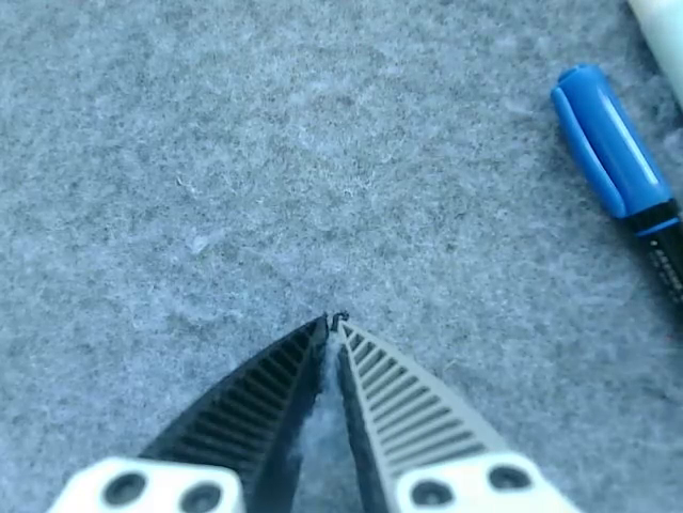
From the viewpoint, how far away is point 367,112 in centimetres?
14.7

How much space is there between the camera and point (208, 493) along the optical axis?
0.073 meters

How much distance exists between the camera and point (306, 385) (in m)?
0.115

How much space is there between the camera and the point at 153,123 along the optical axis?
15.9 centimetres

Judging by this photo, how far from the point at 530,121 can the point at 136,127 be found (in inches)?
4.88

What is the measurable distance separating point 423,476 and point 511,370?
66 mm

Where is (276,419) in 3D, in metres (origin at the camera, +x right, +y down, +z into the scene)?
(-0.013, 0.033, 0.096)

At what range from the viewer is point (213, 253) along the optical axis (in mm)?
151

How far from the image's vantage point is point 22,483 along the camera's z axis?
0.504ft

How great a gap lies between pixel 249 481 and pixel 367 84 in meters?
0.114

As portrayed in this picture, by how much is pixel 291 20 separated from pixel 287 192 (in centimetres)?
5.6

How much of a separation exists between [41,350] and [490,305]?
0.142 metres

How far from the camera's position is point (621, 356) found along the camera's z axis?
0.127 m

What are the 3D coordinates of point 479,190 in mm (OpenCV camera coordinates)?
(40, -19, 138)

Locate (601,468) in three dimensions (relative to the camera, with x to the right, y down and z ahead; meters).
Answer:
(0.067, 0.055, 0.125)

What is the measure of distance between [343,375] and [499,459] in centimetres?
5.0

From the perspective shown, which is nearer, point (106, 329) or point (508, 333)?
point (508, 333)

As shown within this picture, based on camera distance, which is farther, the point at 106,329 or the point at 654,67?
the point at 106,329

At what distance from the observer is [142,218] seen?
15.6 cm

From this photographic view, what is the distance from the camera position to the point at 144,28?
0.538 feet

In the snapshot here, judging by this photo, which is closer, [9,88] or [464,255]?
[464,255]
